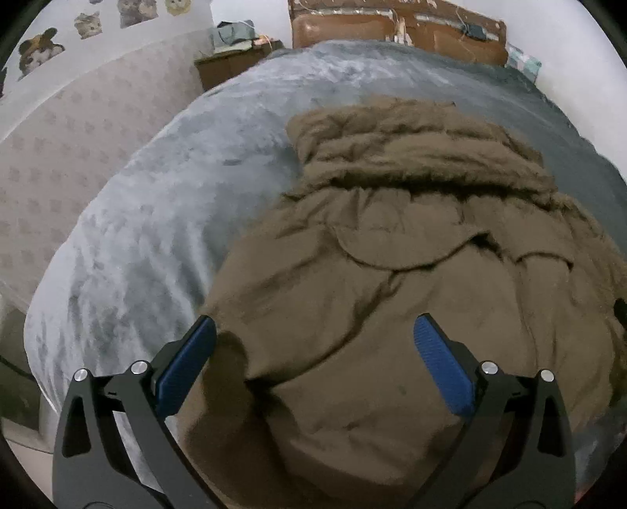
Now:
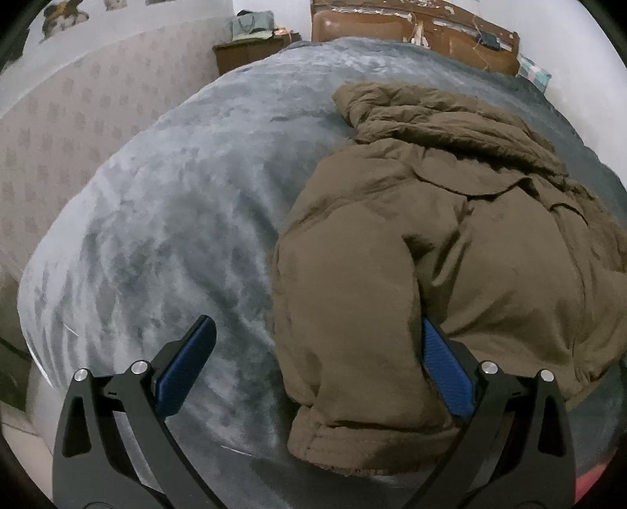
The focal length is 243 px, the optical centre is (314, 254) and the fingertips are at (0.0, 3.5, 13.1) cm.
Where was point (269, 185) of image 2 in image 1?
[205, 256]
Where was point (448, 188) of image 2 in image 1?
[370, 263]
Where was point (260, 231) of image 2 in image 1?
[195, 307]
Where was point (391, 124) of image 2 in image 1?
[331, 169]
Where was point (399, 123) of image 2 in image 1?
[343, 163]
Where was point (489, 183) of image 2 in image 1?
[437, 239]
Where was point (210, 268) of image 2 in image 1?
[159, 338]
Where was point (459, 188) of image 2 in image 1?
[384, 262]
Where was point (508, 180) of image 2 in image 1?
[457, 238]
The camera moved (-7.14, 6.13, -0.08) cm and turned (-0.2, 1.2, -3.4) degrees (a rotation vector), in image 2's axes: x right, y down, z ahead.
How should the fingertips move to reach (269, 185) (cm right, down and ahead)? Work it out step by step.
In image 1: (205, 256)
Lens distortion: too large to triangulate
Depth ≈ 23.1 cm
Right of the camera ≈ -4.4 cm
Down from the camera ≈ -6.8 cm
Offset = (right, down, depth) − fingertips = (-4.4, -6.8, 23.1) − (0.0, 3.5, 13.1) = (-4.4, -10.3, 10.0) cm
Would closing now pinch that exact spot? no
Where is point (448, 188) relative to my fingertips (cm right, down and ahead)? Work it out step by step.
In image 1: (370, 263)
Lens distortion: too large to triangulate
Depth ≈ 17.0 cm
Right of the camera ≈ 10.9 cm
Down from the camera ≈ -5.3 cm
Offset = (right, down, depth) − fingertips = (10.9, -5.3, 17.0) − (0.0, 3.5, 13.1) = (10.9, -8.8, 3.9) cm
Would closing now pinch that exact spot? no
